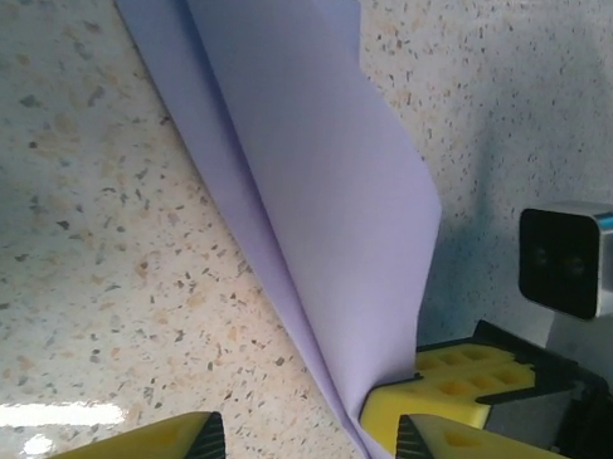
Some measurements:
Input: Camera-to-paper at (319,181) range? (Unit: centimetres) Return JSON.
Output: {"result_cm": 13.8}
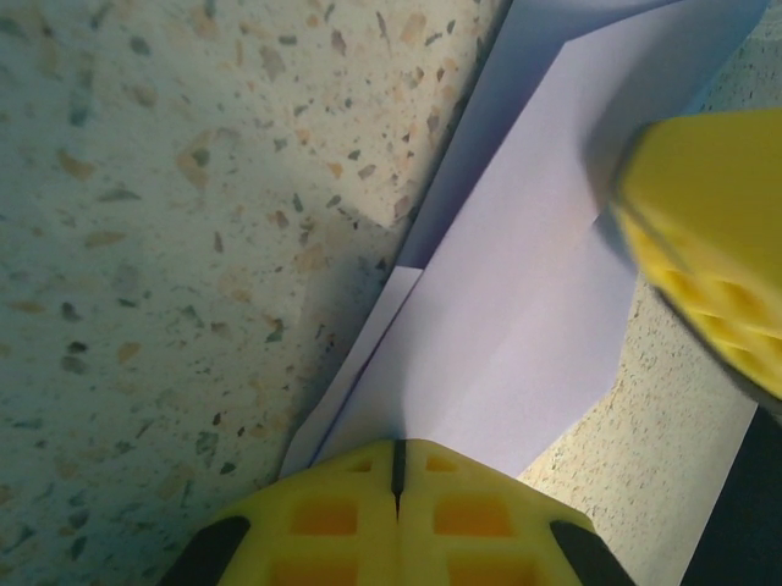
Input: Camera-to-paper at (501,347) range? (Unit: centimetres) Return JSON.
Output: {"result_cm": 10.7}
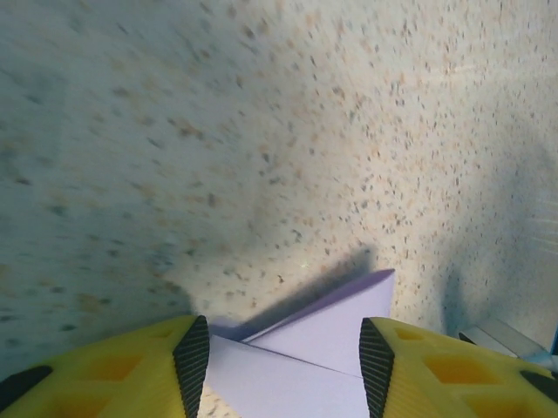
Input: Camera-to-paper at (297,369) range? (Unit: centimetres) Return JSON.
Output: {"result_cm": 12.0}
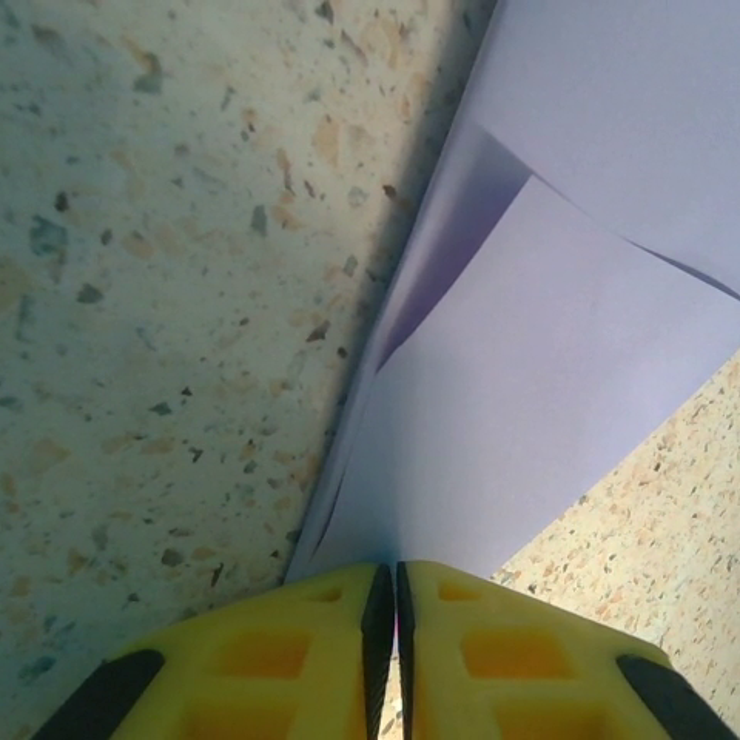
Input: Camera-to-slim pointed paper plane at (637,147) range? (Unit: centimetres) Return JSON.
Output: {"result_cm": 9.8}
